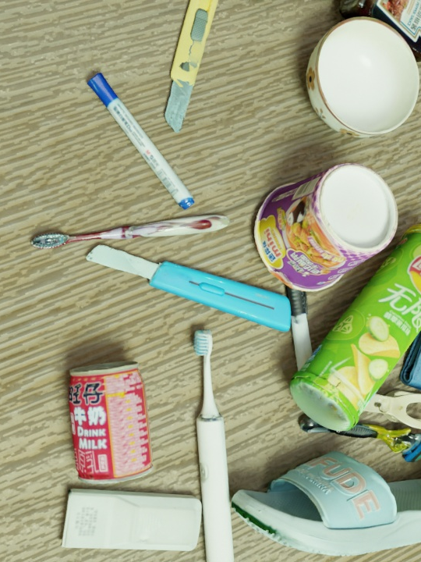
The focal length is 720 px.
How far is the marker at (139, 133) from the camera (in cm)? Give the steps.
Edge pixels: (93, 76), (190, 207)
Actual span across the view ≈ 15.0 cm
Apparent span = √((190 − 93)² + (207 − 76)²) = 163 px
Distance from the camera = focal length × actual span / apparent span = 720 × 15.0 / 163 = 66.3 cm
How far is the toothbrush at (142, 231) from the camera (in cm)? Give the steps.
Edge pixels: (31, 243), (228, 221)
Actual span across the view ≈ 18.2 cm
Apparent span = √((228 − 31)² + (243 − 221)²) = 198 px
Distance from the camera = focal length × actual span / apparent span = 720 × 18.2 / 198 = 66.2 cm
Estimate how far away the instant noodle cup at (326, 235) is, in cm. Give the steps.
Edge pixels: (258, 253), (395, 202)
Actual span across the view ≈ 13.6 cm
Apparent span = √((395 − 258)² + (253 − 202)²) = 146 px
Distance from the camera = focal length × actual span / apparent span = 720 × 13.6 / 146 = 67.1 cm
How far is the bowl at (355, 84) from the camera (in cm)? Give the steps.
Edge pixels: (362, 17), (362, 138)
Actual span across the view ≈ 11.9 cm
Apparent span = 138 − 17 = 121 px
Distance from the camera = focal length × actual span / apparent span = 720 × 11.9 / 121 = 70.8 cm
